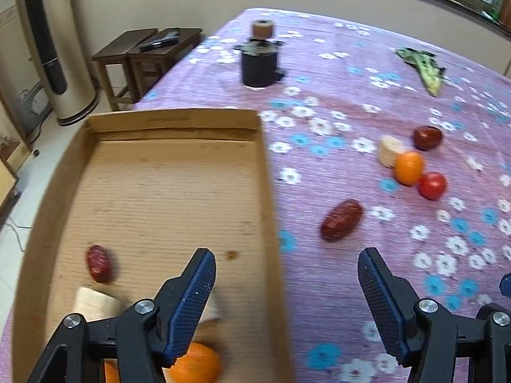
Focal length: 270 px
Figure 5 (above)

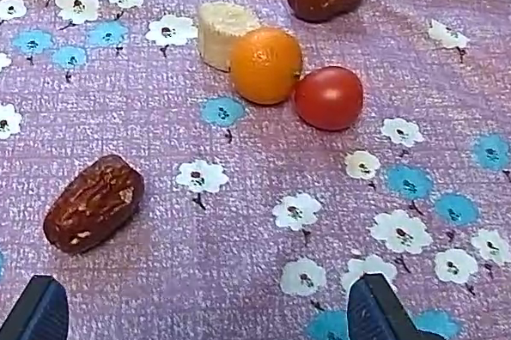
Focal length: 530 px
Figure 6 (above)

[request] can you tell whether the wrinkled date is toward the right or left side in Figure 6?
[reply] left
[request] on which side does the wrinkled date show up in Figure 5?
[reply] right
